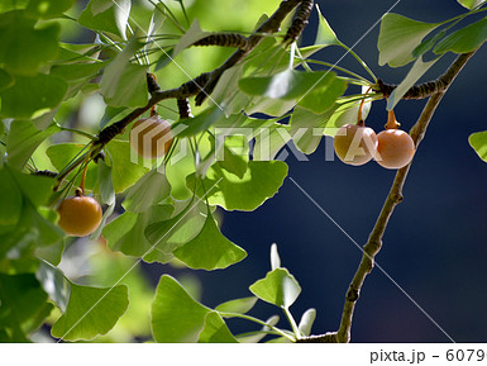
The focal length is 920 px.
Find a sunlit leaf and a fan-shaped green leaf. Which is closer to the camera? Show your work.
Sunlit leaf: pixel (297, 88), depth ≈ 47.3 cm
Fan-shaped green leaf: pixel (243, 186), depth ≈ 63.2 cm
Compare the depths: 47.3 < 63.2
Answer: sunlit leaf
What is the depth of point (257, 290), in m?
0.70
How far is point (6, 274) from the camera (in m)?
0.47
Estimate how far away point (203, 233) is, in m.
0.62
